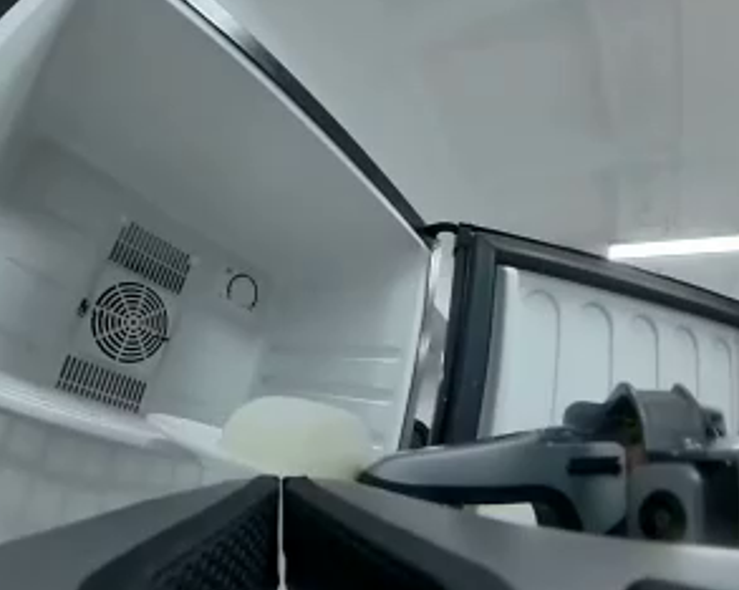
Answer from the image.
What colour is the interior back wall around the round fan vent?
Light grey or white

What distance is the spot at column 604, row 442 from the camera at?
About 15.5 cm.

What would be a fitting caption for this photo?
A robotic gripper works in front of a small fridge with a round fan vent inside.

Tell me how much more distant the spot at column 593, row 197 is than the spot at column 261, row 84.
About 345.0 cm.

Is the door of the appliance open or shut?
The door is open.

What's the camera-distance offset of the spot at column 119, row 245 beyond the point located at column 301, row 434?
About 16.3 cm.

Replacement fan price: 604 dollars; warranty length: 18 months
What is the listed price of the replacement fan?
604 dollars

